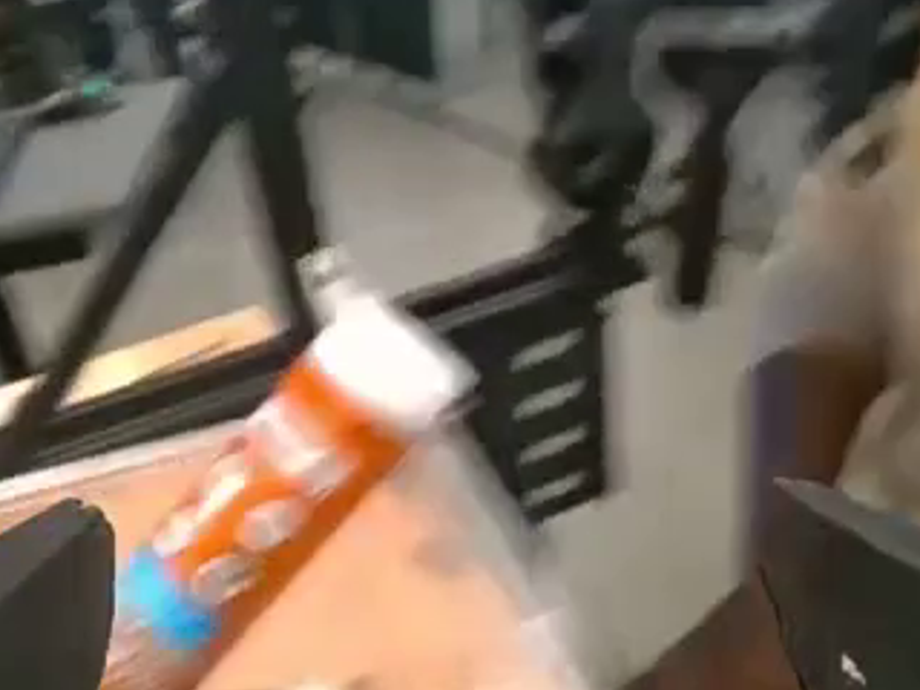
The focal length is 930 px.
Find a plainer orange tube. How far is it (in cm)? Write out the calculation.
Location: (378, 380)
Opposite edges: (207, 471), (312, 556)
Size in the image = sqrt((312 - 207)^2 + (556 - 471)^2) = 135 px
Physical size: about 4.4 cm
Depth = focal length * physical size / size in the image = 930 * 4.4 / 135 = 30.3 cm
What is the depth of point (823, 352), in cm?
50.3
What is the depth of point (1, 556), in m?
0.086
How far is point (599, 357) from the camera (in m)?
0.643
